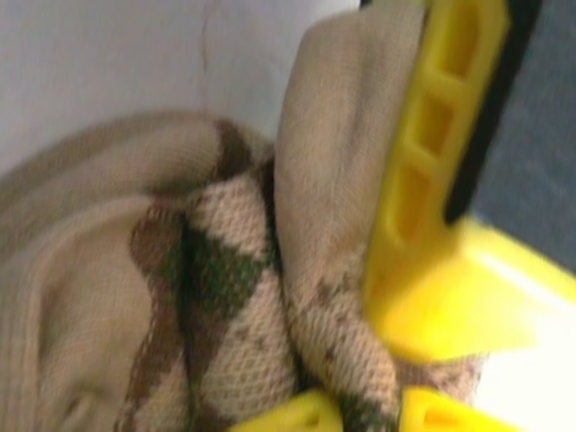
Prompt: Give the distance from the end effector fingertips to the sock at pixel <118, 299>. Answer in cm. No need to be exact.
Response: 4 cm

